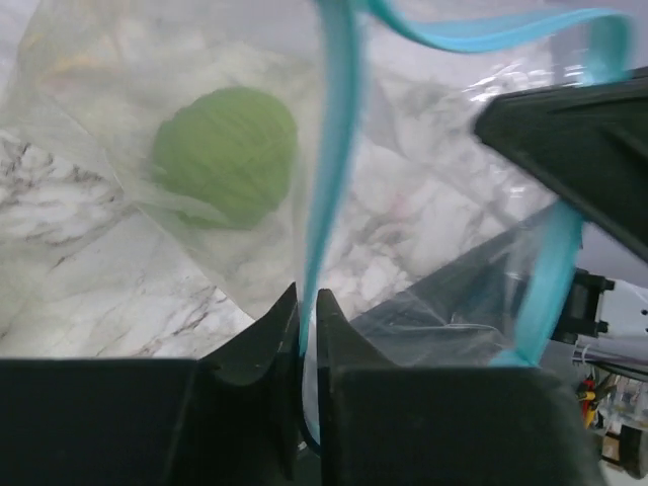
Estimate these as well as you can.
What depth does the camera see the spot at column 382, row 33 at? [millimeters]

Its depth is about 412 millimeters.

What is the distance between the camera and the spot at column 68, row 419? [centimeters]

The depth is 3.1 centimeters.

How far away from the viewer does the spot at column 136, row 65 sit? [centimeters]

27.2 centimeters.

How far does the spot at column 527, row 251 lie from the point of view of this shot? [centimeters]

63.0 centimeters from the camera.

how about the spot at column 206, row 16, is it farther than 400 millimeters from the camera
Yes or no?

no

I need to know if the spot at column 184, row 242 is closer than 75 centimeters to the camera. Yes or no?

yes

